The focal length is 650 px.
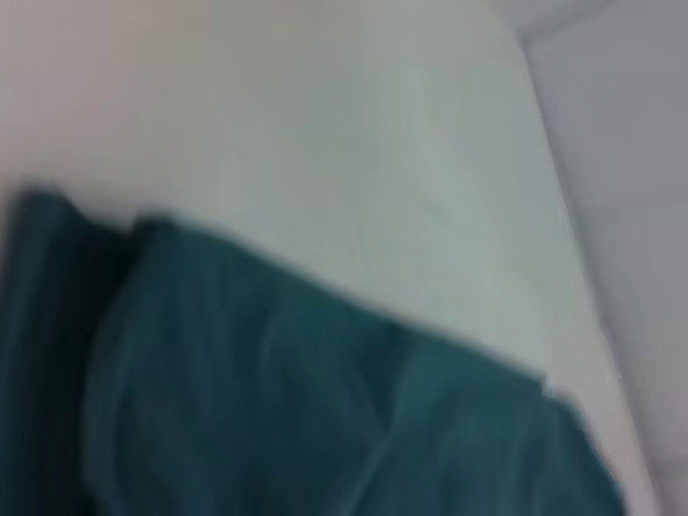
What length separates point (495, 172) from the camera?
78.3 centimetres

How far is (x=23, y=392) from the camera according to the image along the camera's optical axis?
228 millimetres

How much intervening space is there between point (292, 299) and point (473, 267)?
1.025 feet

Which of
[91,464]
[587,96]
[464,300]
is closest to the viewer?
[91,464]

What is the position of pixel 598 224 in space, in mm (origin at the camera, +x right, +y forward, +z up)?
(411, 1037, 61)

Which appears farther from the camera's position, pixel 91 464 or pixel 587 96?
pixel 587 96

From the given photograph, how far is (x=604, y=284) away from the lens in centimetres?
100.2

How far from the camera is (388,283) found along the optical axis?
47.0 cm

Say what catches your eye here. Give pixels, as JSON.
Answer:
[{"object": "shirt", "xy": [302, 409]}]

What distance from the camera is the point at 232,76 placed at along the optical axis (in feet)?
1.33

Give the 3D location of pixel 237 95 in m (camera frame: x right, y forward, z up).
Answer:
(-0.061, 0.403, 0.103)

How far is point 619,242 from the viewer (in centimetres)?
100.8

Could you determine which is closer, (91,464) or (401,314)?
(91,464)

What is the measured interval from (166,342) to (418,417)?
0.579 ft

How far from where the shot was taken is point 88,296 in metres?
0.26

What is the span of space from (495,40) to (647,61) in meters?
0.26

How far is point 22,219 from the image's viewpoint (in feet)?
0.83

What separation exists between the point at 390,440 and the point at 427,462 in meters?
0.03
